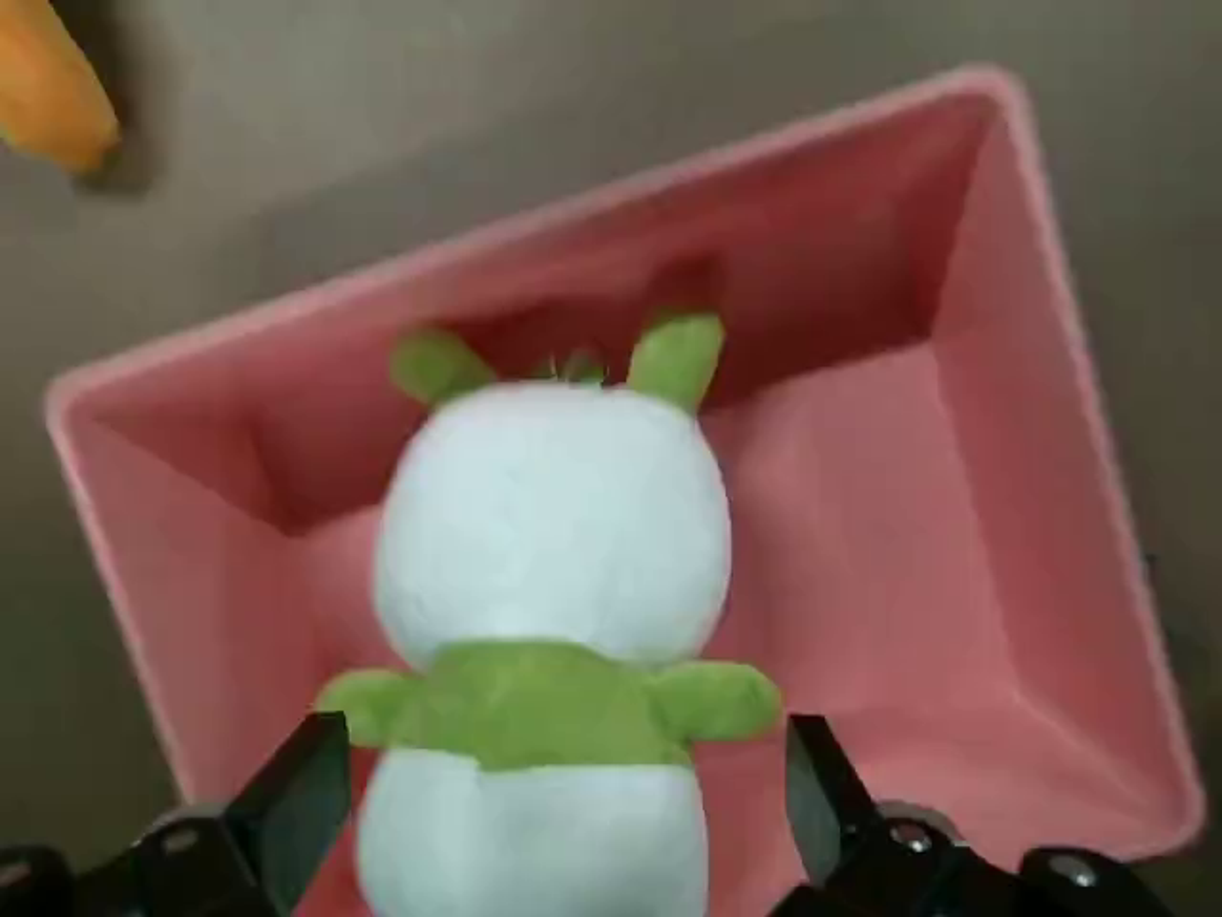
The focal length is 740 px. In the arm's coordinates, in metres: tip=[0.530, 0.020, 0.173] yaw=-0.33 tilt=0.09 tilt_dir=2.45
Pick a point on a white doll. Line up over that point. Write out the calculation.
White doll: pixel (554, 562)
Where the gripper would land: (598, 645)
Offset right in the image ≈ -0.013 m
Offset up in the image ≈ 0.021 m
Image right, in the arm's axes = (cos(yaw), sin(yaw)) = (cos(-0.33), sin(-0.33)) = (0.946, -0.324)
Image up, in the arm's axes = (-sin(yaw), cos(yaw)) = (0.324, 0.946)
Move = offset right × image right + offset up × image up = -0.013 × (0.946, -0.324) + 0.021 × (0.324, 0.946) = (-0.005, 0.024) m
Goal = tip + move = (0.530, 0.020) + (-0.005, 0.024) = (0.525, 0.044) m
Length of the move = √((-0.005)² + 0.024²) = 0.025 m
Lined up to begin with (within 0.02 m)? 0.025 ≥ 0.02, so no
